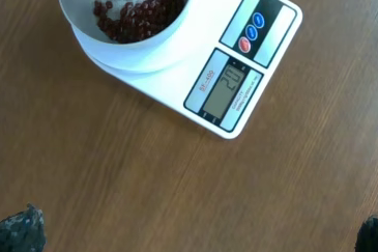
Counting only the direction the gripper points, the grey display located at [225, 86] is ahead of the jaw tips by 0.241m.
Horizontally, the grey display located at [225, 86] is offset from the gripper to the right.
